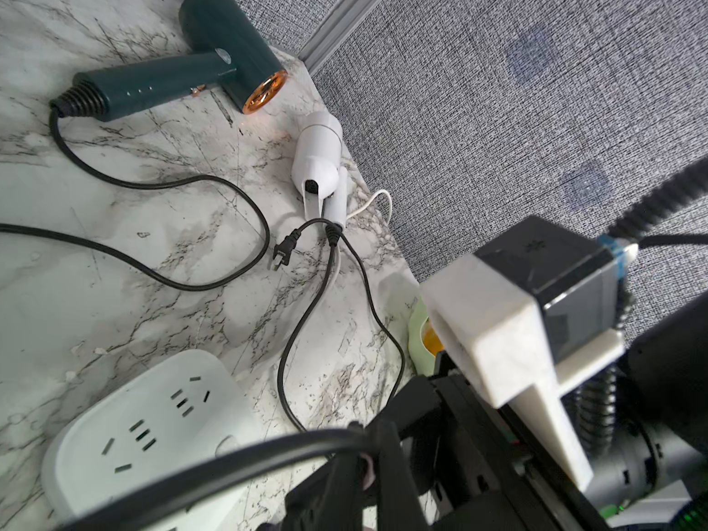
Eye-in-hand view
### Which one is closer to the fingertips here, the copper-ringed teal blow dryer at pixel [233, 61] or the black plug at pixel [285, 248]?
the black plug

